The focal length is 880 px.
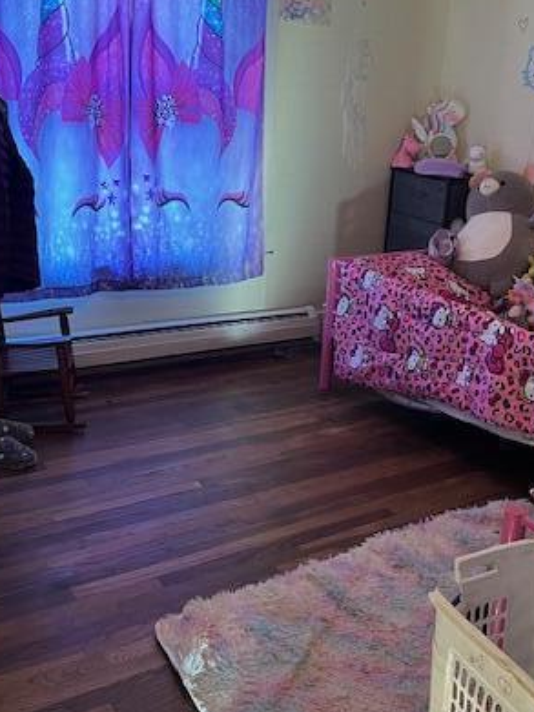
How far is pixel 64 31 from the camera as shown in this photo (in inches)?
141

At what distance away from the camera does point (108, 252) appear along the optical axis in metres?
3.98

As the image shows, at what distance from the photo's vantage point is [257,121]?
4157 millimetres

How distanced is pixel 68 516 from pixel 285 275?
201 cm

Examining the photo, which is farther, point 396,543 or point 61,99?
point 61,99

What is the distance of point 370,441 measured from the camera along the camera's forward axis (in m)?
3.65

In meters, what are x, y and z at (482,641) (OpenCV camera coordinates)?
(0.38, 0.50, 1.59)

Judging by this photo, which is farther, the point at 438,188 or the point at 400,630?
the point at 438,188

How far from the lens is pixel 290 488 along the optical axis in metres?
3.24

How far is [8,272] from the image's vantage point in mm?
3274

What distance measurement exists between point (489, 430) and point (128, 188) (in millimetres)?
1874

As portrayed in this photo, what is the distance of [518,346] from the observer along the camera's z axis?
318 cm

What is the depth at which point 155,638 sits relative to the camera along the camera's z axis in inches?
96.5

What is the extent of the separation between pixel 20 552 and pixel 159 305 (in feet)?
5.67

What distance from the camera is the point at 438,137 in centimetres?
454

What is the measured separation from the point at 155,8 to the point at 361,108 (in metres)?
1.26

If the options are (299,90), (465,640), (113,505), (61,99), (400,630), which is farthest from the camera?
(299,90)

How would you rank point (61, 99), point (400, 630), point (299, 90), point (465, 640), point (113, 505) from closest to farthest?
point (465, 640), point (400, 630), point (113, 505), point (61, 99), point (299, 90)

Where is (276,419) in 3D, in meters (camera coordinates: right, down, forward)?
(0.04, 0.27, 3.81)

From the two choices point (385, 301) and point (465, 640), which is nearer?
point (465, 640)

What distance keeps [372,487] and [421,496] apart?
18 centimetres

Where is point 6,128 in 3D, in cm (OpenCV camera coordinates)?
(-93, -81, 315)

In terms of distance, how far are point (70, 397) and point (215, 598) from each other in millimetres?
1279
